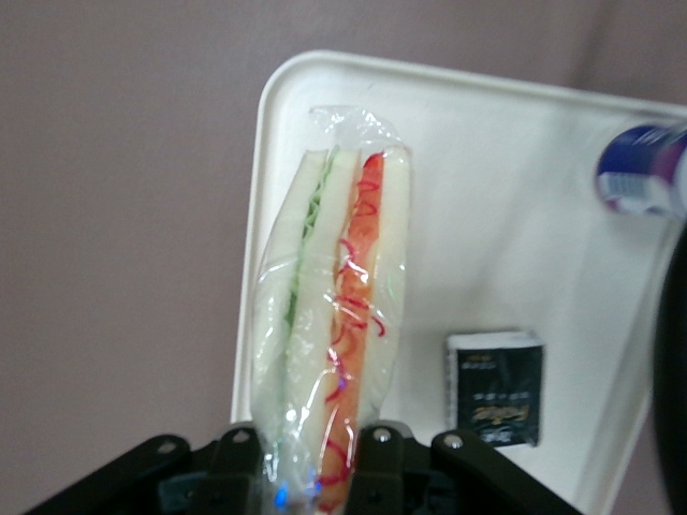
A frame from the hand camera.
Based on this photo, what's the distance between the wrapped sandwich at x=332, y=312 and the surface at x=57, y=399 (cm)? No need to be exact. 26 cm
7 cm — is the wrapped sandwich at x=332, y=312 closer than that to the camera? no
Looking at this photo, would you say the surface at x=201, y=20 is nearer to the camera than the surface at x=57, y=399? yes
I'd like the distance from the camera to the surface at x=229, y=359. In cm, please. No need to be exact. 27 cm
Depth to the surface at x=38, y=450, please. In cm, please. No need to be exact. 29 cm
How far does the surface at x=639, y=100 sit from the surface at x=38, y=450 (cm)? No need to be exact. 45 cm
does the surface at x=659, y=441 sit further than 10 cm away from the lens yes
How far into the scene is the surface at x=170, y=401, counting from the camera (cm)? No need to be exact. 28 cm
